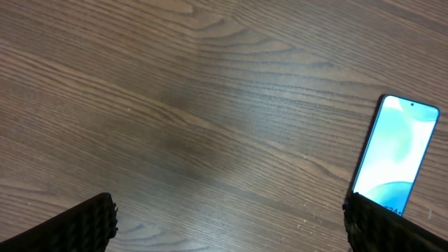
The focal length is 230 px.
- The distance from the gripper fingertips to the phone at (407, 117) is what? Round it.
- It measures 30 centimetres.
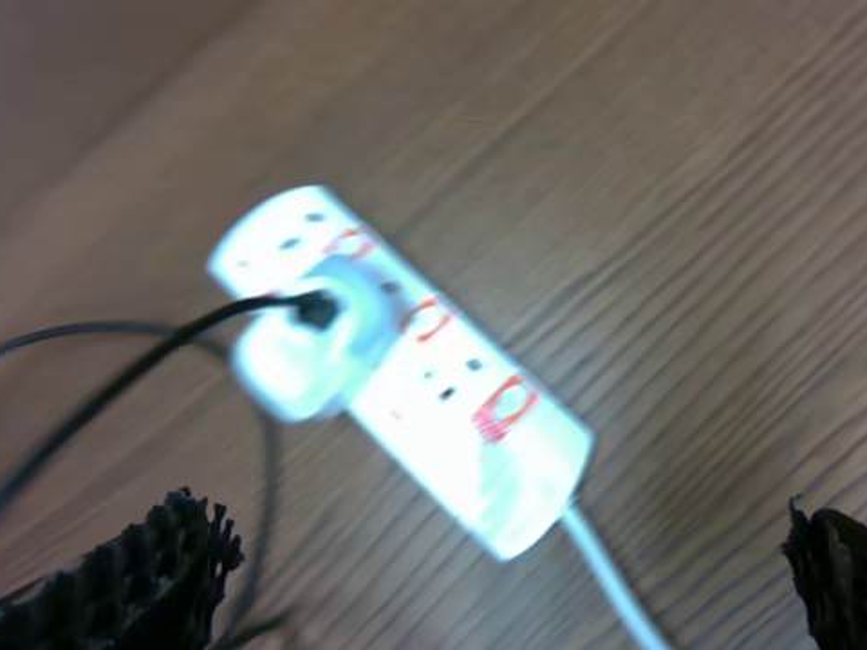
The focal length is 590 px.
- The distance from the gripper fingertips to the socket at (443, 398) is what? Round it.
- It measures 17 centimetres.
